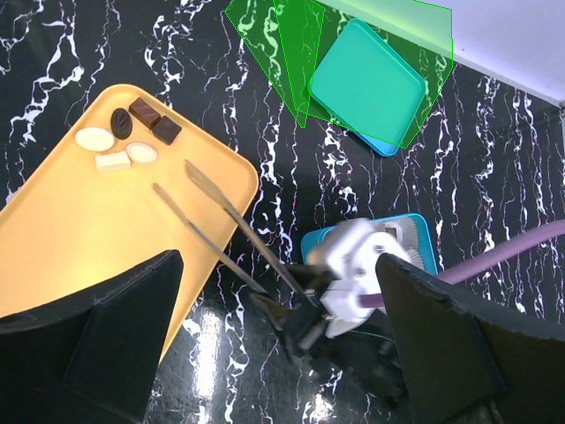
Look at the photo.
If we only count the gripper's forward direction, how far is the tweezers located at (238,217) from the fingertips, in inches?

About 8.2 in.

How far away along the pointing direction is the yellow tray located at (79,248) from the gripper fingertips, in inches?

About 5.3 in.

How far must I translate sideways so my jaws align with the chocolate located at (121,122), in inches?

Left 7.6 in.

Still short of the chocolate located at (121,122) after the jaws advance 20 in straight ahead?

Nope.

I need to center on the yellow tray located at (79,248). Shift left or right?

Left.

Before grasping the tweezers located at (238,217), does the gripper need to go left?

Yep.

